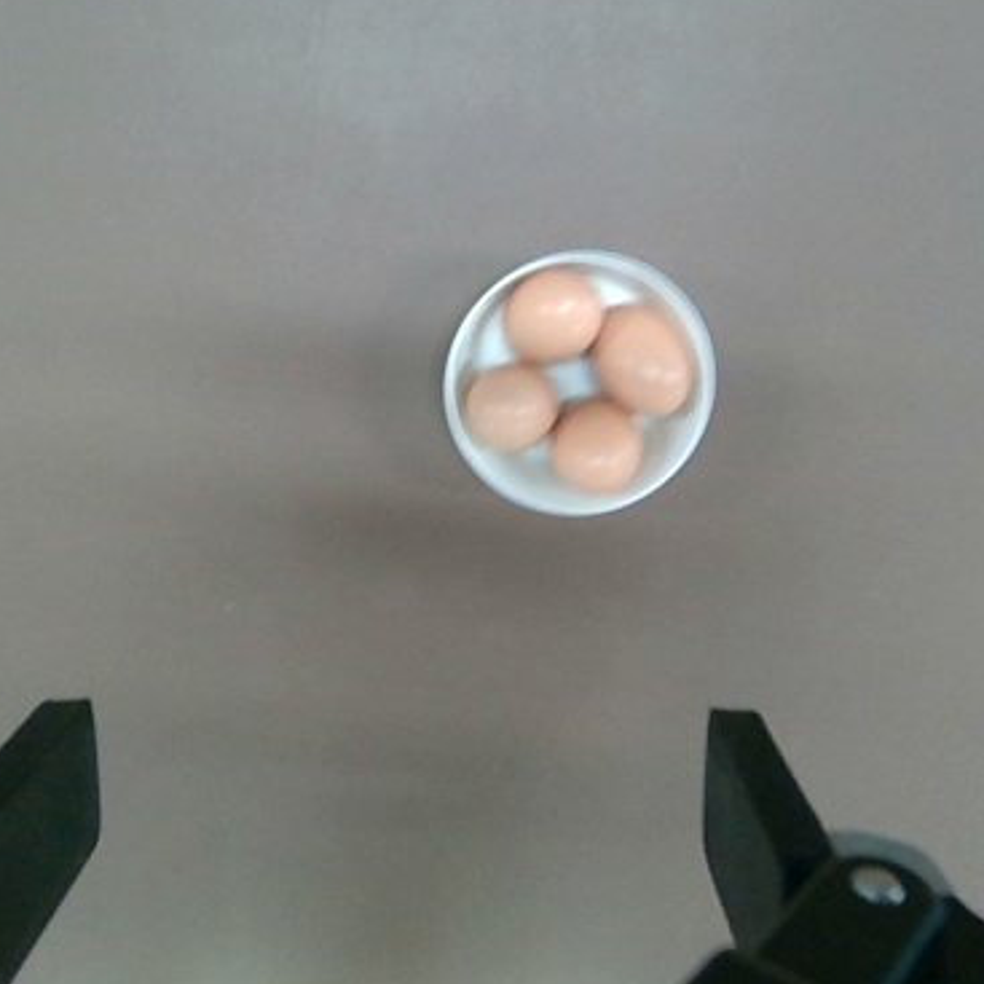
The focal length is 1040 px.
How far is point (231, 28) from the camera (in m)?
0.487
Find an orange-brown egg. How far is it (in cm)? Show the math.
Position in the image: (642, 355)
Opposite edges: (644, 306), (644, 411)
Apparent size = 411 − 306 = 105 px
True size ≈ 4.8 cm
Distance from the camera = focal length × true size ÷ apparent size = 1040 × 4.8 ÷ 105 = 47.5 cm
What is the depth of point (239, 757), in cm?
55.1
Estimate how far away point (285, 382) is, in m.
0.516
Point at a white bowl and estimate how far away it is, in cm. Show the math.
Position in the image: (521, 475)
Opposite edges: (483, 480), (676, 287)
Apparent size = √((676 − 483)² + (480 − 287)²) = 273 px
True size ≈ 12.5 cm
Distance from the camera = focal length × true size ÷ apparent size = 1040 × 12.5 ÷ 273 = 47.6 cm
